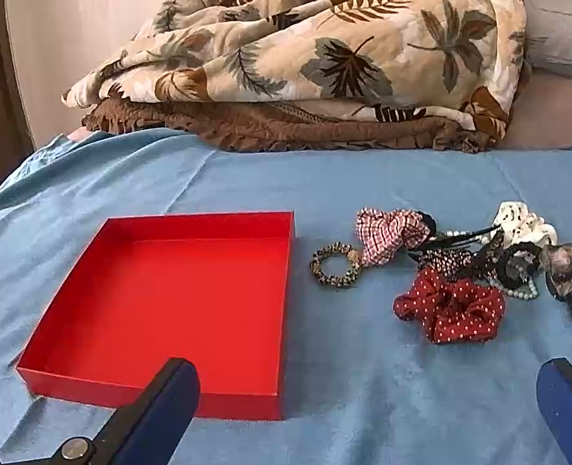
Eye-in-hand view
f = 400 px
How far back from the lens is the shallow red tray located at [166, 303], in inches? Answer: Looks like 14.8 in.
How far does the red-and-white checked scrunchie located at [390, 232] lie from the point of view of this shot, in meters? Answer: The depth is 0.372 m.
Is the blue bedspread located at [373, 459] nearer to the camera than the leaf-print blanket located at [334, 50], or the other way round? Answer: The blue bedspread, it seems.
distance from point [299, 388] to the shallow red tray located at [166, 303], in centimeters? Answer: Close to 16.2 cm.
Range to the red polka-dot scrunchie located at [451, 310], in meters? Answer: Around 0.308 m.
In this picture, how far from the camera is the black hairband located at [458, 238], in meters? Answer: About 0.365 m from the camera.
